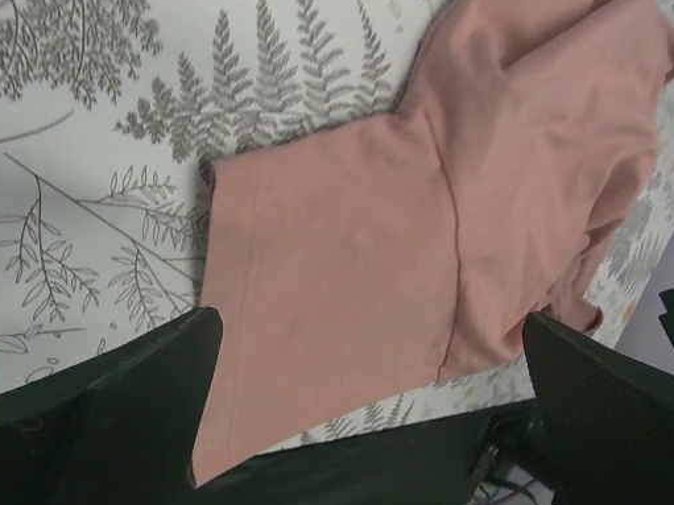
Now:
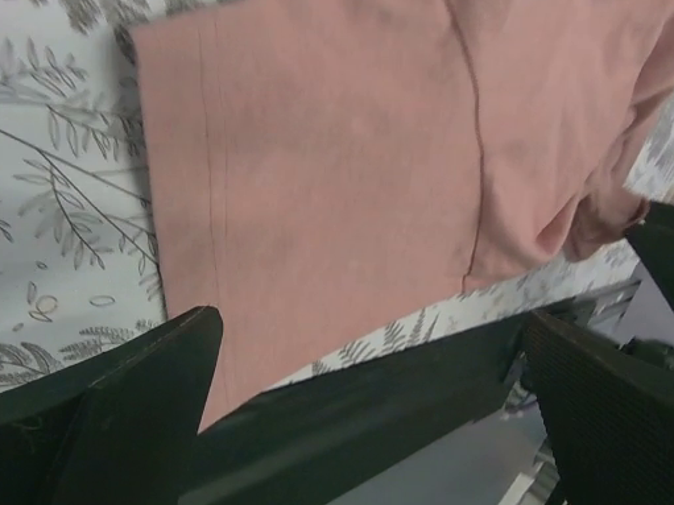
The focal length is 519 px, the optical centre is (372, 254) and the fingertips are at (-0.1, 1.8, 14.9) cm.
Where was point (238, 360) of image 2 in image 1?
[242, 421]
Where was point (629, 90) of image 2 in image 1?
[584, 219]
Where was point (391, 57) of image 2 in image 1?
[392, 189]
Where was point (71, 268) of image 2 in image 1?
[133, 329]
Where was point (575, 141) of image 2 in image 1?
[537, 259]
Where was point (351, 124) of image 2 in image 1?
[357, 236]
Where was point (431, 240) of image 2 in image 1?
[413, 333]
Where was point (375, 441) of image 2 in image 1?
out of view
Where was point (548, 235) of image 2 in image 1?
[513, 336]
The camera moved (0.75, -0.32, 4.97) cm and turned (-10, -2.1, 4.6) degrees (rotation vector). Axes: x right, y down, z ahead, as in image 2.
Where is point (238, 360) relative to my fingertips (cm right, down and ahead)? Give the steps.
Same point in image 1: (242, 421)
Lens distortion: small
Corrected for the turn = (242, 421) rotated by (10, 2.1, -4.6) degrees = (276, 333)
Disparity in x = 276 - 238 = 38 px
Pixels from centre = 276 - 372 = -96 px
Depth = (focal length * move right - pixels from centre * move ahead) / disparity = (519 * 0.75 - (-96) * 4.97) / 38 = (389.25 - (-477.12)) / 38 = 866.37 / 38 = 22.8 cm
Right of the camera = (x - centre x) * depth / focal length = (238 - 372) * 22.8 / 519 = -5.9 cm
Down from the camera = (y - centre y) * depth / focal length = (360 - 254) * 22.8 / 519 = 4.7 cm
Offset = (right, down, depth) - fingertips = (-5.9, 4.7, 22.8) - (-0.1, 1.8, 14.9) = (-5.8, 2.9, 7.9) cm
Between the fingers? no
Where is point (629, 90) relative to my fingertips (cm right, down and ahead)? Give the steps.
Same point in image 1: (584, 219)
Lens distortion: small, but the parallax is too slight for a reliable depth
Estimated depth ≈ 32.3 cm
Right of the camera ≈ 16.2 cm
Down from the camera ≈ -10.3 cm
Offset = (right, down, depth) - fingertips = (16.2, -10.3, 32.3) - (-0.1, 1.8, 14.9) = (16.3, -12.1, 17.4) cm
Between the fingers? no
